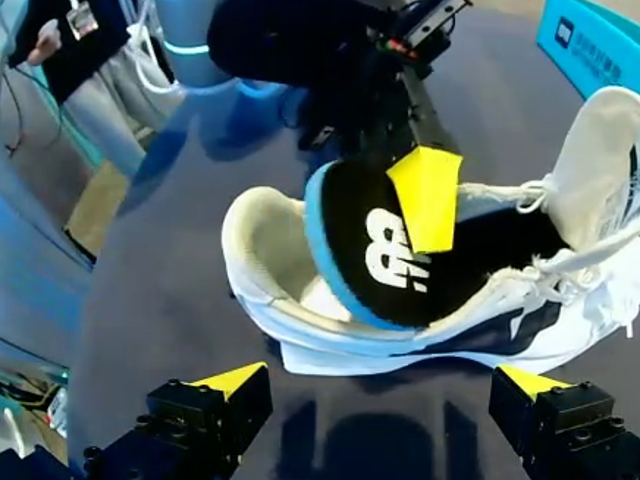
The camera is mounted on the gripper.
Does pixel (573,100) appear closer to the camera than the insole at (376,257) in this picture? No.
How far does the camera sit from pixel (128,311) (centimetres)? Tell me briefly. The range from the camera to pixel (128,311) is 25.1 cm.
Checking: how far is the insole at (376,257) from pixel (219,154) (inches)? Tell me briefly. The actual distance between the insole at (376,257) and pixel (219,154) is close to 11.3 in.
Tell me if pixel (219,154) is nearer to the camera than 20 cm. No.
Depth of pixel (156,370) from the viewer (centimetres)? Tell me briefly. Looking through the camera, pixel (156,370) is about 21.6 cm away.
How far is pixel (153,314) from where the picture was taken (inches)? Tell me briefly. From where the picture was taken, pixel (153,314) is about 9.6 in away.
